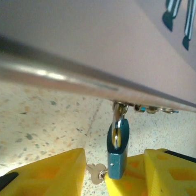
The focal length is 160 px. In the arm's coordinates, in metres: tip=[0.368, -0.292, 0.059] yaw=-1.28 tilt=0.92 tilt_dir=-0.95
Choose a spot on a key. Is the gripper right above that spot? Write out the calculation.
Key: pixel (96, 173)
Spot straight below the gripper: (114, 156)
Offset right in the image ≈ 0.001 m
Offset up in the image ≈ -0.020 m
Image right, in the arm's axes = (cos(yaw), sin(yaw)) = (cos(-1.28), sin(-1.28)) = (0.287, -0.958)
Image up, in the arm's axes = (-sin(yaw), cos(yaw)) = (0.958, 0.287)
Move = offset right × image right + offset up × image up = 0.001 × (0.287, -0.958) + (-0.020) × (0.958, 0.287) = (-0.019, -0.007) m
Goal = tip + move = (0.368, -0.292) + (-0.019, -0.007) = (0.349, -0.299) m
Distance to move = √((-0.019)² + (-0.007)²) = 0.02025 m
Lined up (within 0.02 m)? 0.02025 ≥ 0.02, so no
